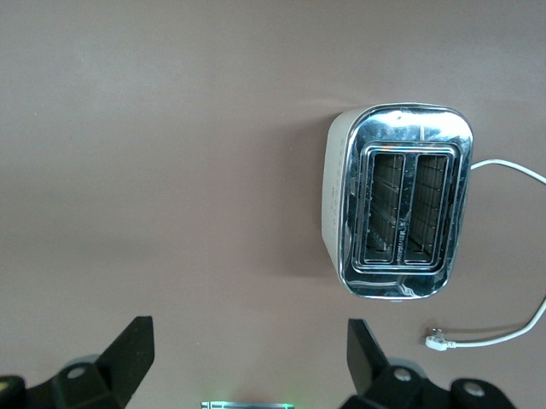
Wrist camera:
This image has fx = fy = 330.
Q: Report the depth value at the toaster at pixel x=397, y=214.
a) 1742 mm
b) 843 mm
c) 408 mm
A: c
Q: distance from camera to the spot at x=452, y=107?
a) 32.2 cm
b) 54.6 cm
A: b
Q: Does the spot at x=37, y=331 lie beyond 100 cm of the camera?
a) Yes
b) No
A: b
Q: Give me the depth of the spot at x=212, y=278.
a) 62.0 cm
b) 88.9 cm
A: a
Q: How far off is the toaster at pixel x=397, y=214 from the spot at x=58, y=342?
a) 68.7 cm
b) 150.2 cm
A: a
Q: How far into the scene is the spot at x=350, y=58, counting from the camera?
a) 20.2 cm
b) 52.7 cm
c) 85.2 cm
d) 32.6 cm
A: b
